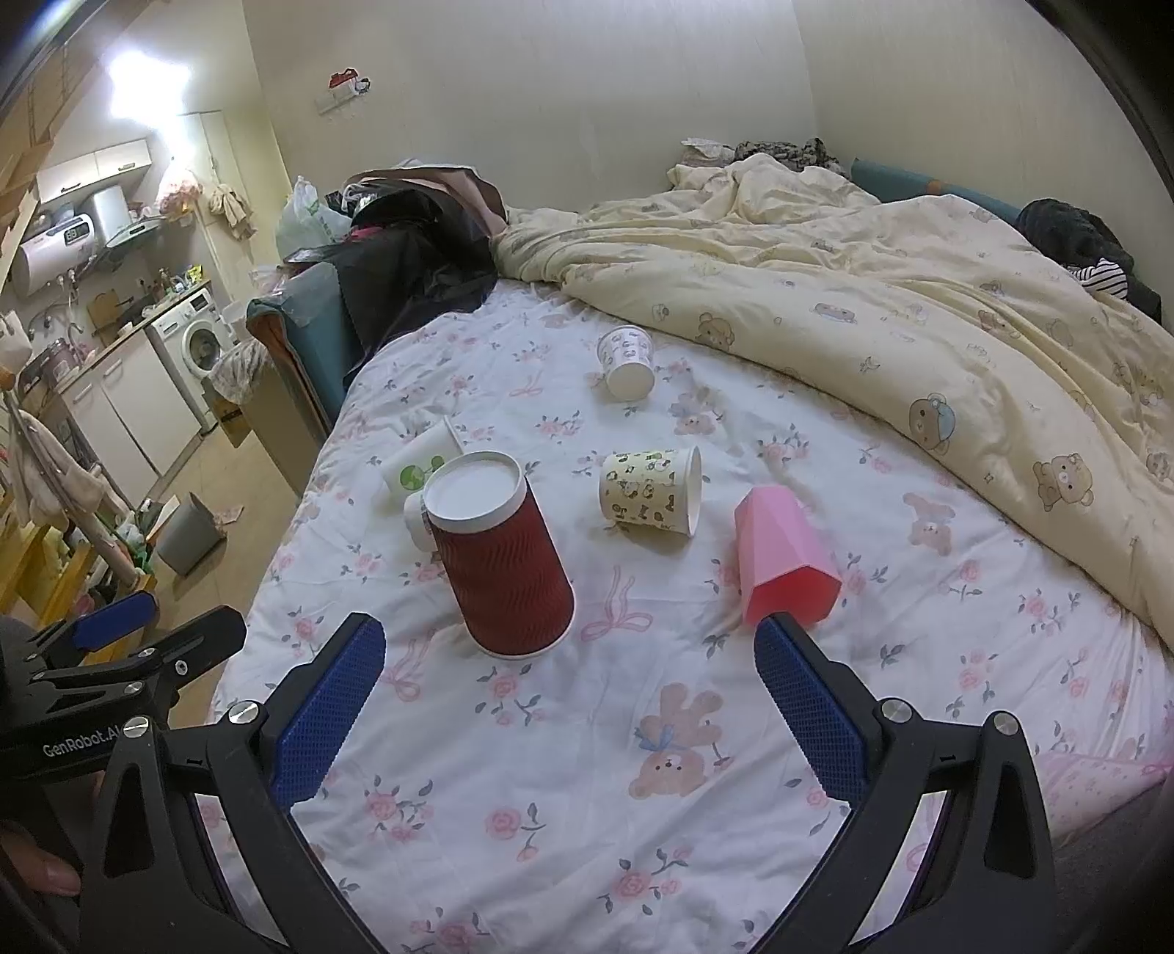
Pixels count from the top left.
Question: how wide would u say the dark red ribbed paper cup near (x=495, y=544) is
Answer: around 6.7 cm

Question: Could you estimate how far the dark red ribbed paper cup near (x=495, y=544) is from the camera?
Answer: around 24.5 cm

Question: Measure how far the dark red ribbed paper cup near (x=495, y=544) and the pink cup near (x=784, y=564) are from each other.
Answer: around 17.1 cm

